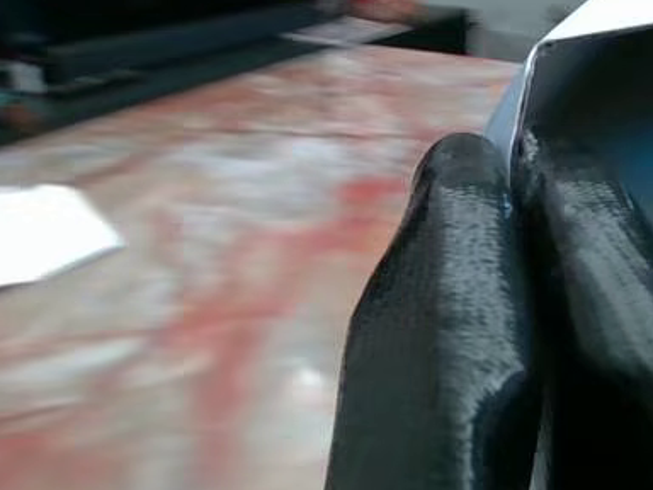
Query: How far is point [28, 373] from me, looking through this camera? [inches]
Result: 14.0 inches
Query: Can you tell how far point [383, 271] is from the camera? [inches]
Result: 2.7 inches
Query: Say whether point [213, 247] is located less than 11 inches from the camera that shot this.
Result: No
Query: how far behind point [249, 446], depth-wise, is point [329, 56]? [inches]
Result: 24.8 inches
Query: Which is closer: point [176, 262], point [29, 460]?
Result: Point [29, 460]
